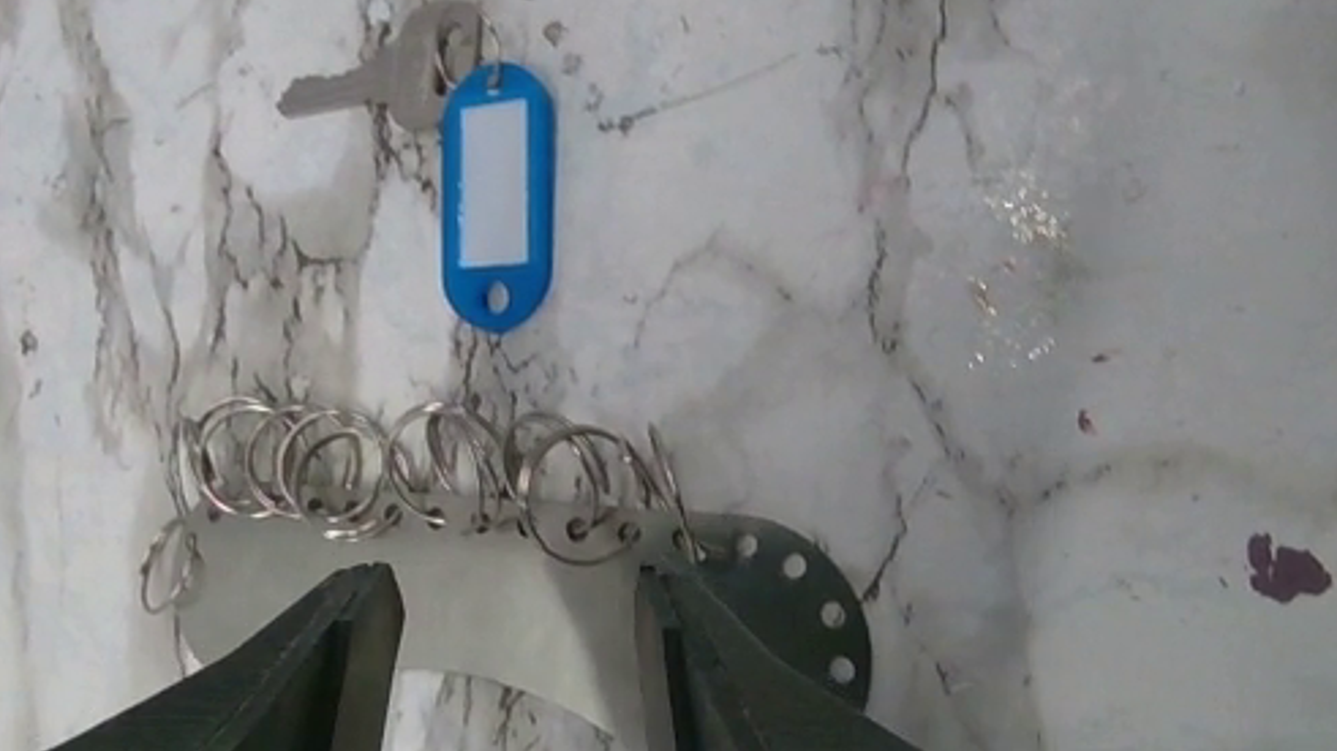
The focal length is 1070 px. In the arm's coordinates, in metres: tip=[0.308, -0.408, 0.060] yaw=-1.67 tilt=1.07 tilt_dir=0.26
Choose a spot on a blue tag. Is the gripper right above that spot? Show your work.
Blue tag: at (502, 145)
Spot straight below the gripper: (640, 593)
Error right in the image ≈ -0.024 m
Error up in the image ≈ 0.081 m
Image right, in the arm's axes = (cos(yaw), sin(yaw)) = (cos(-1.67), sin(-1.67)) = (-0.099, -0.995)
Image up, in the arm's axes = (-sin(yaw), cos(yaw)) = (0.995, -0.099)
Move = error right × image right + error up × image up = -0.024 × (-0.099, -0.995) + 0.081 × (0.995, -0.099) = (0.083, 0.016) m
Goal = tip + move = (0.308, -0.408) + (0.083, 0.016) = (0.391, -0.392) m
Distance to move = √(0.083² + 0.016²) = 0.085 m
Lined up (within 0.02 m)? 0.085 ≥ 0.02, so no
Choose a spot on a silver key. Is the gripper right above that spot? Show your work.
Silver key: at (409, 72)
Spot straight below the gripper: (640, 593)
Error right in the image ≈ -0.047 m
Error up in the image ≈ 0.101 m
Image right, in the arm's axes = (cos(yaw), sin(yaw)) = (cos(-1.67), sin(-1.67)) = (-0.099, -0.995)
Image up, in the arm's axes = (-sin(yaw), cos(yaw)) = (0.995, -0.099)
Move = error right × image right + error up × image up = -0.047 × (-0.099, -0.995) + 0.101 × (0.995, -0.099) = (0.105, 0.037) m
Goal = tip + move = (0.308, -0.408) + (0.105, 0.037) = (0.413, -0.371) m
Distance to move = √(0.105² + 0.037²) = 0.111 m
Lined up (within 0.02 m)? 0.111 ≥ 0.02, so no
